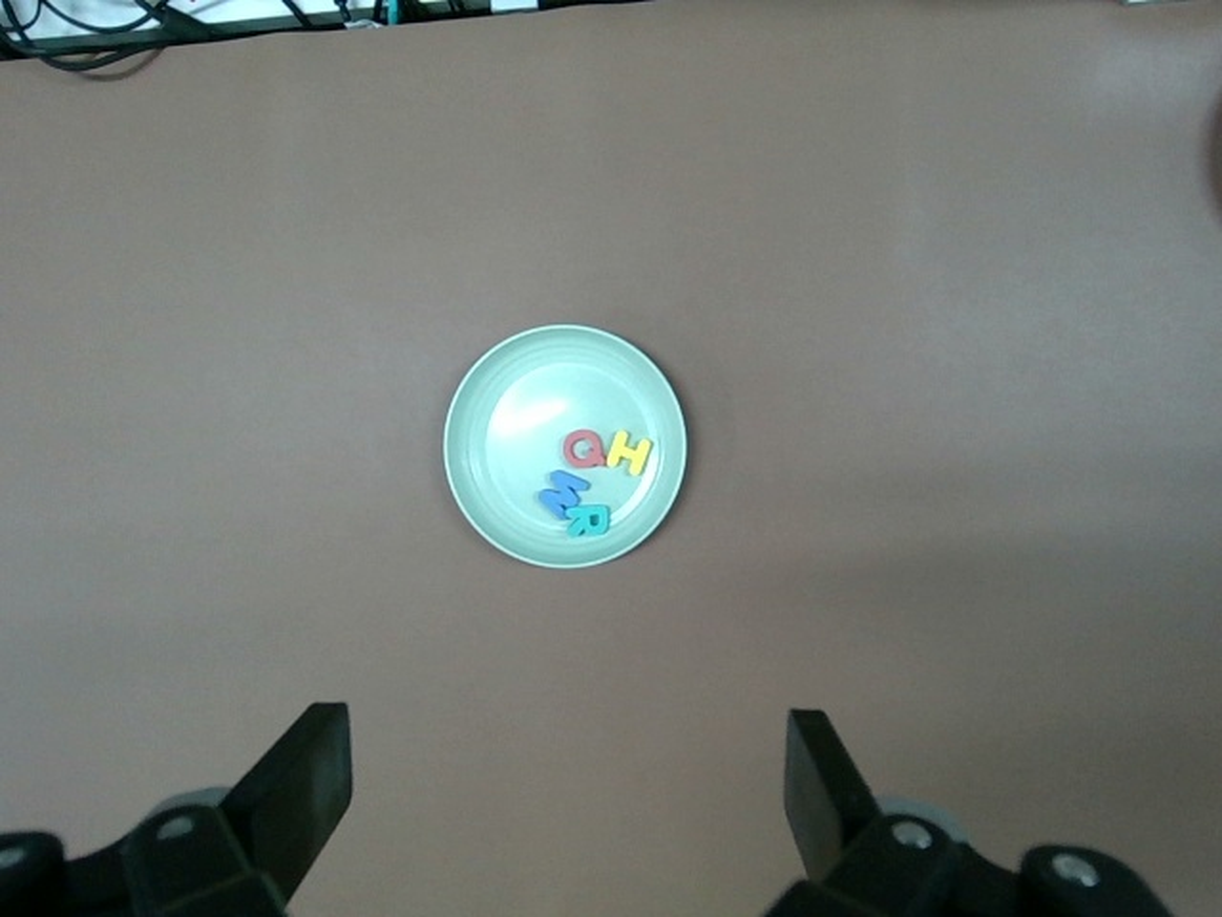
Can I get the width of the mint green plate (centimeters)?
Answer: 20.0
